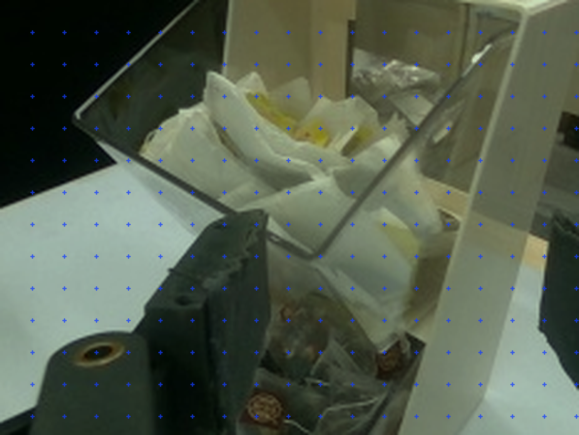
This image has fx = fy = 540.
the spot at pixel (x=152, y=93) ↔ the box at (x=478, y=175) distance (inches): 5
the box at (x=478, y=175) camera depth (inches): 7
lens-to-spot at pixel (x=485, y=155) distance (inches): 7
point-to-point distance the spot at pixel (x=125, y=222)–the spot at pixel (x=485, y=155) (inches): 16
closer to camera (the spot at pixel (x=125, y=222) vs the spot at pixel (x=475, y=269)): spot at pixel (x=475, y=269)
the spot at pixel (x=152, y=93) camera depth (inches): 9
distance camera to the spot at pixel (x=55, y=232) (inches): 20
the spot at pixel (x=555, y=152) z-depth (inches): 73
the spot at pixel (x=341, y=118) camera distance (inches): 9
